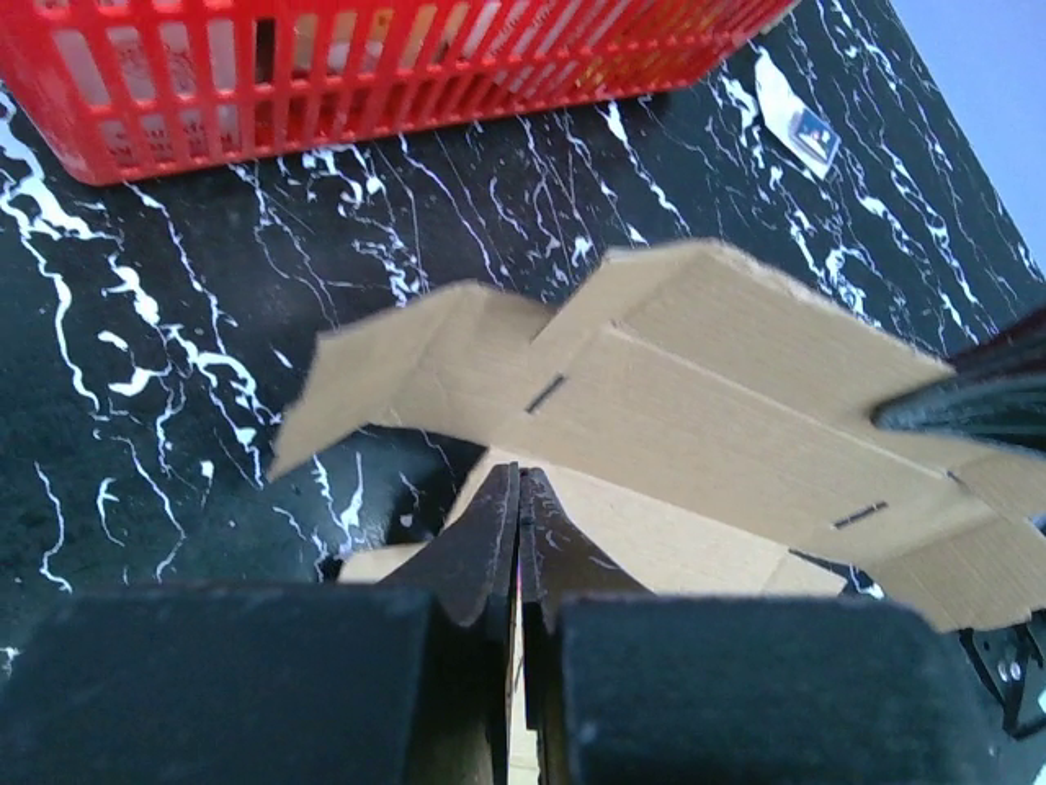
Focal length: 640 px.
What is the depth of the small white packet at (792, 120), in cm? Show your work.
Real size ≈ 8.9 cm
Opposite edges: (755, 78), (831, 164)
Size in the image = √((831 - 755)² + (164 - 78)²) = 115 px
Distance from the camera = focal length × real size / size in the image = 640 × 8.9 / 115 = 49.5 cm
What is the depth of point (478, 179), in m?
0.365
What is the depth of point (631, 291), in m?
0.190
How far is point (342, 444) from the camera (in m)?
0.300
